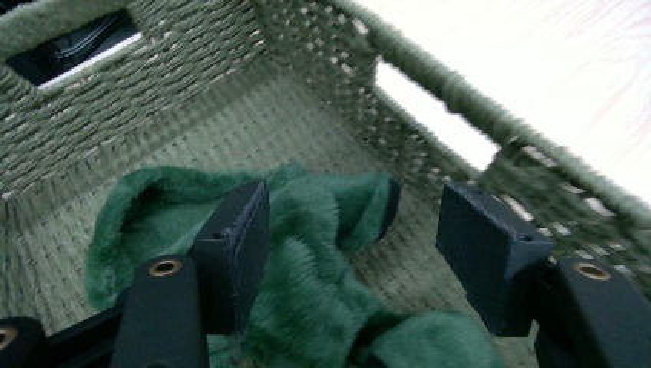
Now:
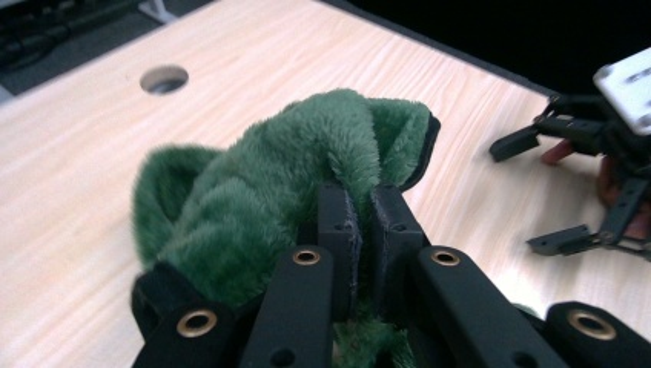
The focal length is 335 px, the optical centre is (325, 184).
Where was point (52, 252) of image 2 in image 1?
[390, 21]
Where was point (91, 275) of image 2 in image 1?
[422, 36]
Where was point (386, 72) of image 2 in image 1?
out of view
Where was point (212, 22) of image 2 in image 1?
out of view
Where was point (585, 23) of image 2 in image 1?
out of view
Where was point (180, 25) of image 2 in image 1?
out of view
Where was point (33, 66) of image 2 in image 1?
out of view
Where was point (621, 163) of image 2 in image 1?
out of view
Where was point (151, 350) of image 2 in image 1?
on the gripper
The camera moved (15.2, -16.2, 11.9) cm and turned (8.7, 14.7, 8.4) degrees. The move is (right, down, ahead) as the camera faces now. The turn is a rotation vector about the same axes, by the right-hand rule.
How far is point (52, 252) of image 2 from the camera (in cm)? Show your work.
Match in image 1: (390, 21)
Lens distortion: small
Corrected for the turn = (390, 21) rotated by (-8.7, -14.7, -8.4) degrees = (283, 80)
Disparity in x = 283 - 52 = 231 px
Pixels from centre = 283 - 325 = -42 px
Depth = (focal length * move right - pixels from centre * move ahead) / disparity = (335 * 15.2 - (-42) * 11.9) / 231 = (5092 - (-499.8)) / 231 = 5591.8 / 231 = 24.2 cm
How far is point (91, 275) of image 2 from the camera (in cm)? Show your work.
Match in image 1: (422, 36)
Lens distortion: small
Corrected for the turn = (422, 36) rotated by (-8.7, -14.7, -8.4) degrees = (314, 92)
Disparity in x = 314 - 91 = 223 px
Pixels from centre = 314 - 325 = -11 px
Depth = (focal length * move right - pixels from centre * move ahead) / disparity = (335 * 15.2 - (-11) * 11.9) / 223 = (5092 - (-130.9)) / 223 = 5222.9 / 223 = 23.4 cm
